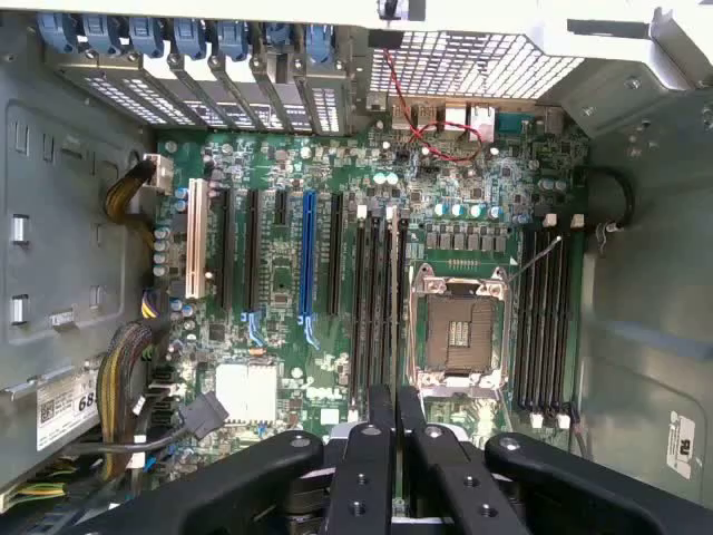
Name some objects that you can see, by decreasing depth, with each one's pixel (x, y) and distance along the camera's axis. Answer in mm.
- green motherboard: [315, 246], 324 mm
- blue expansion slot: [310, 198], 318 mm
- black yellow cable bundle: [148, 311], 289 mm
- black cable connector: [205, 415], 267 mm
- black yellow cable bundle: [117, 198], 254 mm
- black yellow cable bundle: [128, 344], 248 mm
- blue plastic latch: [276, 35], 201 mm
- blue plastic latch: [58, 30], 198 mm
- blue plastic latch: [232, 36], 198 mm
- blue plastic latch: [101, 32], 197 mm
- blue plastic latch: [189, 36], 197 mm
- blue plastic latch: [145, 32], 197 mm
- blue plastic latch: [319, 37], 196 mm

